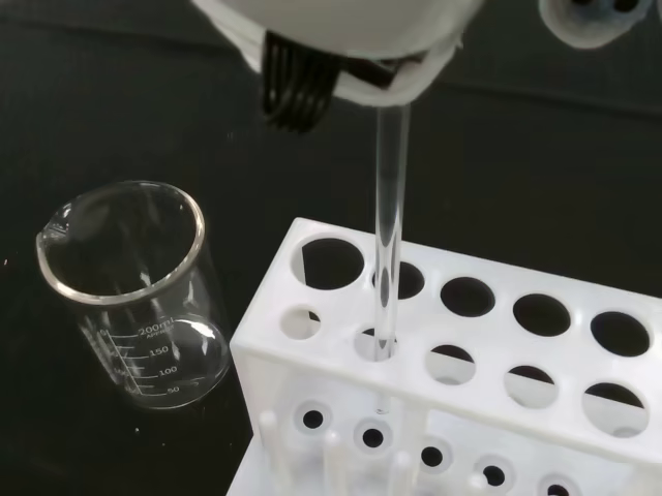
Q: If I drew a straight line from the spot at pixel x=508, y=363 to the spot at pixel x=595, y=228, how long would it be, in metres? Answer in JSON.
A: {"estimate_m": 0.184}
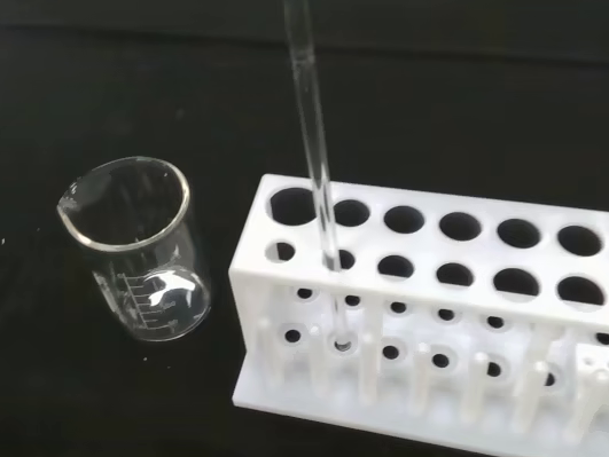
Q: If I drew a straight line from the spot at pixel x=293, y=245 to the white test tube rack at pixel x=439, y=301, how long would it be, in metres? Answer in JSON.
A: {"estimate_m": 0.080}
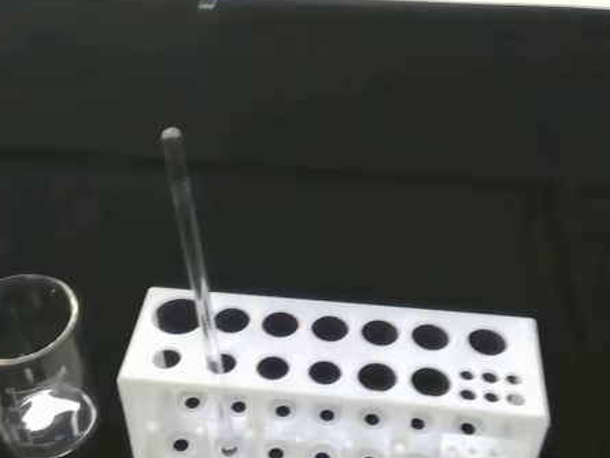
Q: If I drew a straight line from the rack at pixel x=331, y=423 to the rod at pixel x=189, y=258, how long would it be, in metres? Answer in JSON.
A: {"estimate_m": 0.180}
